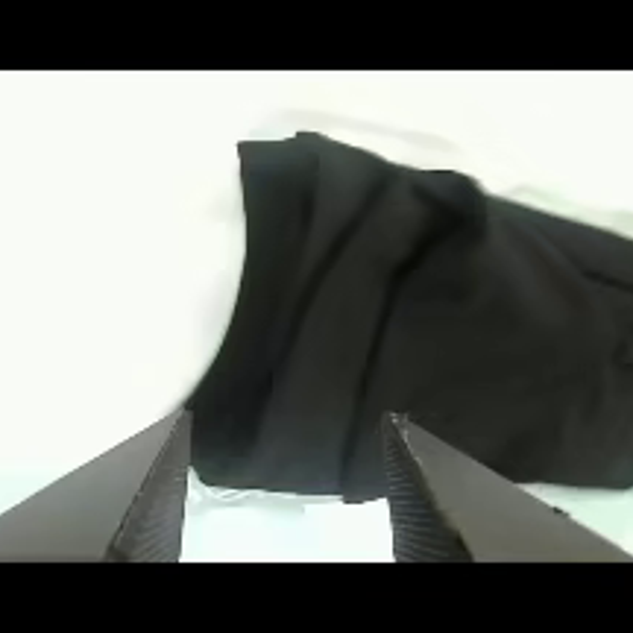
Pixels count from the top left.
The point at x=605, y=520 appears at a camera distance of 51.9 cm.
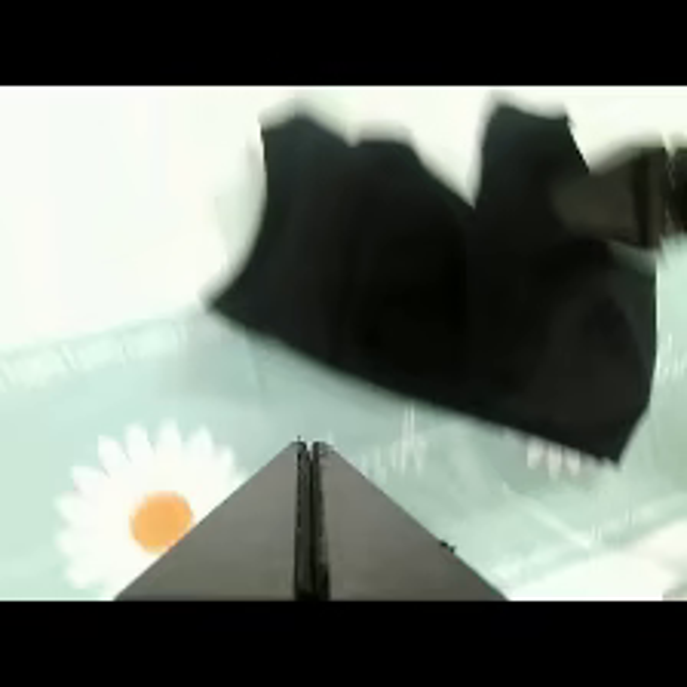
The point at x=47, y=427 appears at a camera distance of 42.4 cm.
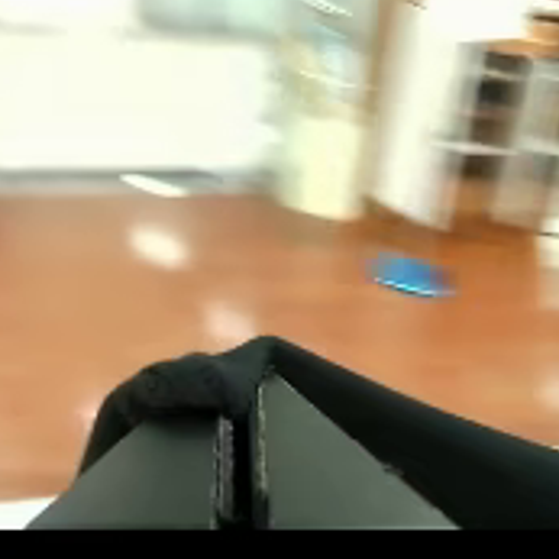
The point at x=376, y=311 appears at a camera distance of 123.0 cm.
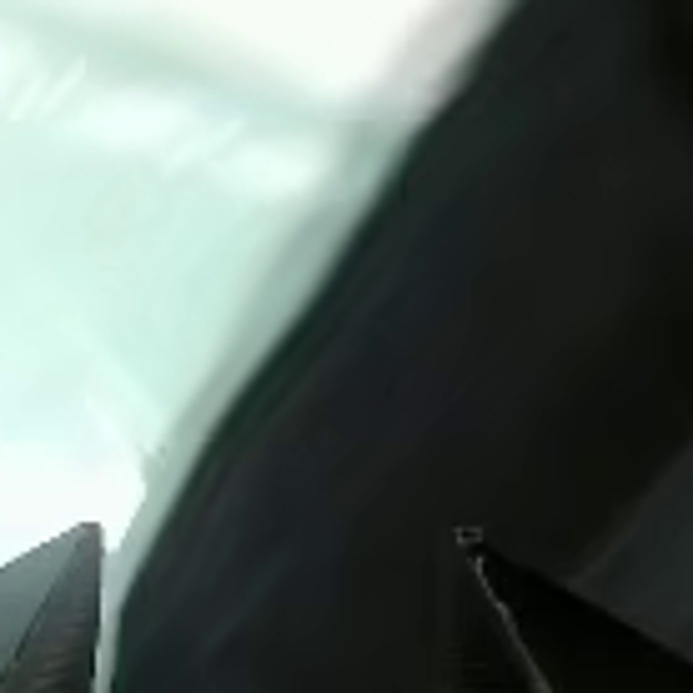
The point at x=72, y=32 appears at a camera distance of 20.4 cm.
